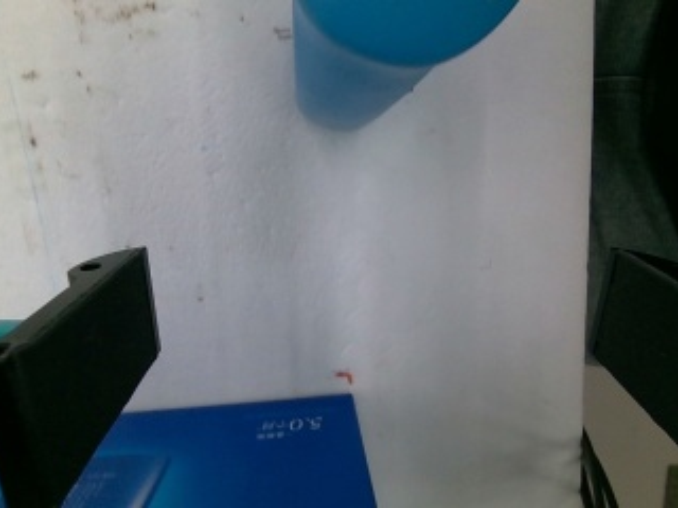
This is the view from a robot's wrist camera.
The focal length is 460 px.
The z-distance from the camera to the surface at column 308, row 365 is 0.260 m.
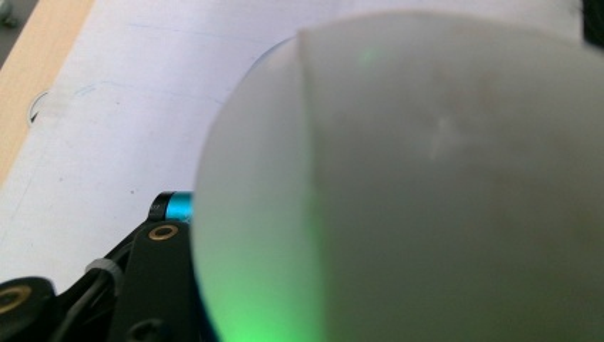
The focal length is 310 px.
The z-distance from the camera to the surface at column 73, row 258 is 0.259 m.
